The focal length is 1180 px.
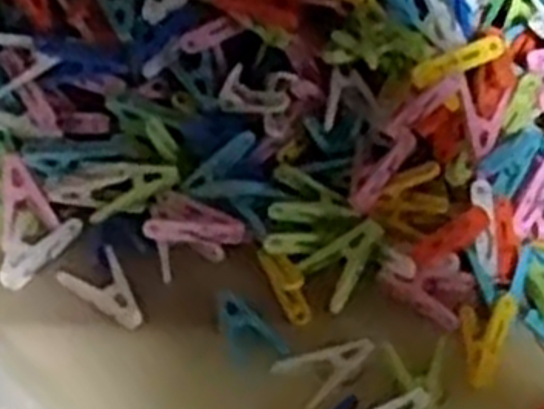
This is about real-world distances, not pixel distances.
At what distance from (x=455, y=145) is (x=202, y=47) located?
166mm

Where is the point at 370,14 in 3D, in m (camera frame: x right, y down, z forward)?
(0.058, -0.109, 0.692)

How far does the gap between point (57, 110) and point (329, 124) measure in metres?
0.163

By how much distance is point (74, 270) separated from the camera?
0.699m

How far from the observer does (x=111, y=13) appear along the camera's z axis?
0.730 m

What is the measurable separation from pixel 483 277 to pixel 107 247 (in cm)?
22.0

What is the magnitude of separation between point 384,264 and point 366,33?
0.133 m

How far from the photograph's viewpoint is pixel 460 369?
636 mm

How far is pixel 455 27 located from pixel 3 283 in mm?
300

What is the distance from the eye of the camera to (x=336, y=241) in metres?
0.681

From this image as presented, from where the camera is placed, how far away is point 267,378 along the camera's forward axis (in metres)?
0.635

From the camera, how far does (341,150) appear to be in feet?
2.394

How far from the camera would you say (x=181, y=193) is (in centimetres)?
71.5

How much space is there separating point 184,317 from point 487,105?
0.713ft

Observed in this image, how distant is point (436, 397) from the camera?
62.6cm

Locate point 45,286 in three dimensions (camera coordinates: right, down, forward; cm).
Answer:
(-12.8, 4.8, 69.7)

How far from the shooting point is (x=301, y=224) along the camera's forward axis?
699 millimetres

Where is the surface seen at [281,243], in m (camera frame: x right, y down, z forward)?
(0.006, 0.022, 0.688)
